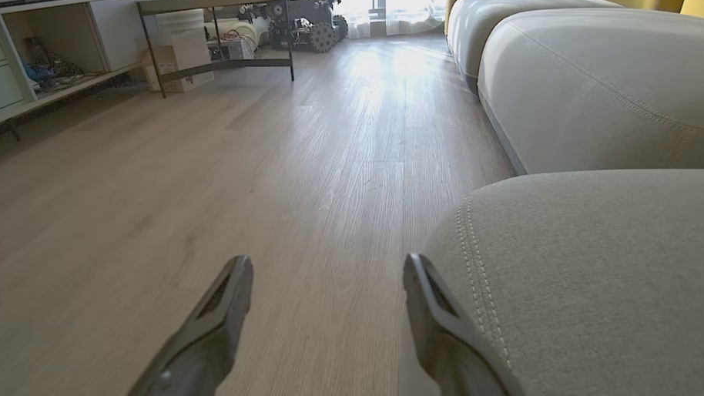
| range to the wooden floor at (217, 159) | 1237 mm |
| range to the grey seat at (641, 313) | 187 mm |
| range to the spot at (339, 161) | 1175 mm |
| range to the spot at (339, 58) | 2600 mm |
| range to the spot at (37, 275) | 759 mm |
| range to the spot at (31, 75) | 1521 mm |
